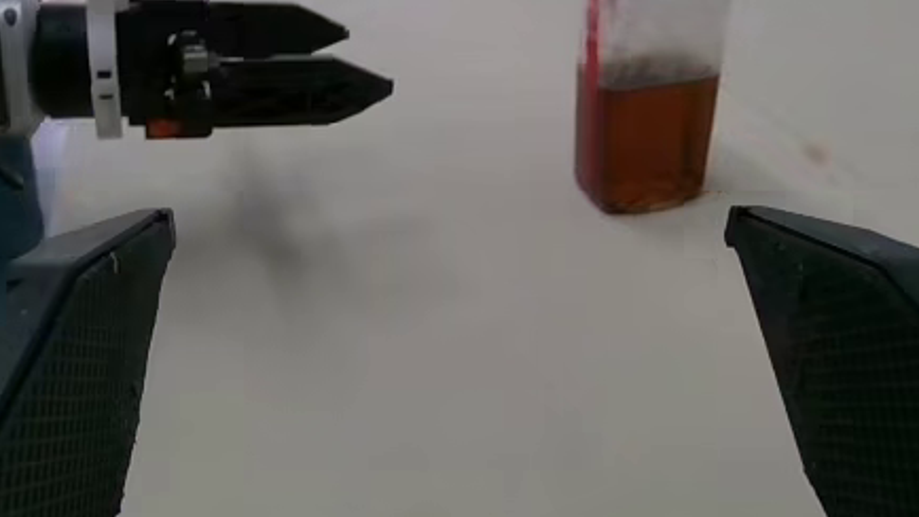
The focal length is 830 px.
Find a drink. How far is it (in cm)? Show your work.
Pixel: (644, 134)
Edges: (578, 138), (707, 146)
Apparent span = √((707 − 578)² + (146 − 138)²) = 129 px
Physical span ≈ 5.9 cm
Depth = focal length × physical span ÷ apparent span = 830 × 5.9 ÷ 129 = 38.0 cm
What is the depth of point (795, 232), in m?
0.090
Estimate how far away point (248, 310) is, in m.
0.352
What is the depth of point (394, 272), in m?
0.368
